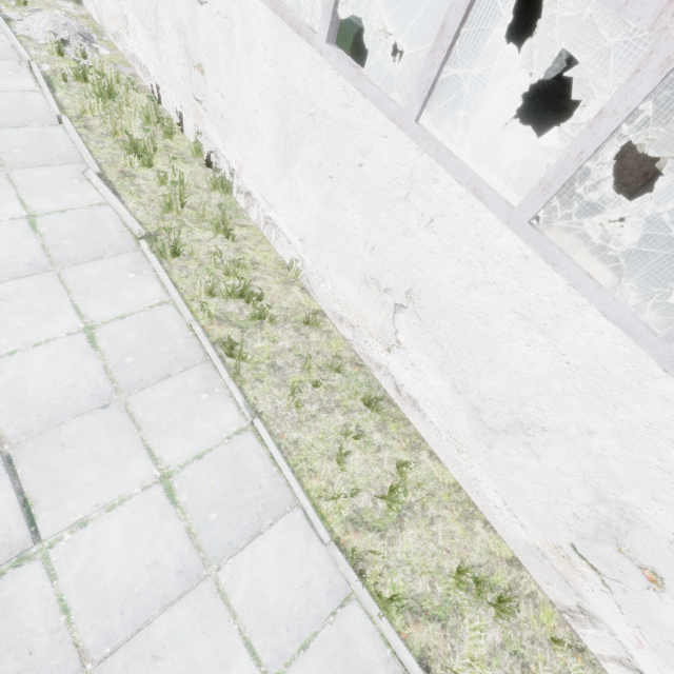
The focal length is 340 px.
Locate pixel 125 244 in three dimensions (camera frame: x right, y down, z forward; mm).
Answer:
(-2959, -1291, 4723)

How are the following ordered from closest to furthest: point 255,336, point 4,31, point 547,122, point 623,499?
point 623,499 → point 255,336 → point 4,31 → point 547,122

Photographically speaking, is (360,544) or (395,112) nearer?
(395,112)

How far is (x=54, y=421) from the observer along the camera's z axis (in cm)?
338

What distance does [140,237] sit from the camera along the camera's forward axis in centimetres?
478

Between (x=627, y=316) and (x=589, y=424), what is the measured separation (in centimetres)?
97

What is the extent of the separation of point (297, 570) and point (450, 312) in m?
2.95

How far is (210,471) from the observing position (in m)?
3.56

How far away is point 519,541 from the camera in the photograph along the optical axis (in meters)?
3.91

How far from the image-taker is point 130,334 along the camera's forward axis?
4.07 metres

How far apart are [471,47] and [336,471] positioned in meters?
10.4

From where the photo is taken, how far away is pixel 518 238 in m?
2.60

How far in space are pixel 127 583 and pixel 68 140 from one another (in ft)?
21.0

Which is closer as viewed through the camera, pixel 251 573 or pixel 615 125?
pixel 615 125

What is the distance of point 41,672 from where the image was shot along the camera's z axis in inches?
99.6

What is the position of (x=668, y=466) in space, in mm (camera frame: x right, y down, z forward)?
(2398, 934, 2439)

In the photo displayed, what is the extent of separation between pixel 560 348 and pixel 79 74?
29.2 ft

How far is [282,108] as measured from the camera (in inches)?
159

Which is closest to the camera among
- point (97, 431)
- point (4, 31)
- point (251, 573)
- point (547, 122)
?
point (251, 573)

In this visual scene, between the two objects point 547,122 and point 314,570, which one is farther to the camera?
point 547,122

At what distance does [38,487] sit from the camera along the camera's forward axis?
3041mm

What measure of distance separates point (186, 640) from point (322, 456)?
1958 mm

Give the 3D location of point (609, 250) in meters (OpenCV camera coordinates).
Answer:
(6.07, -1.94, 7.51)
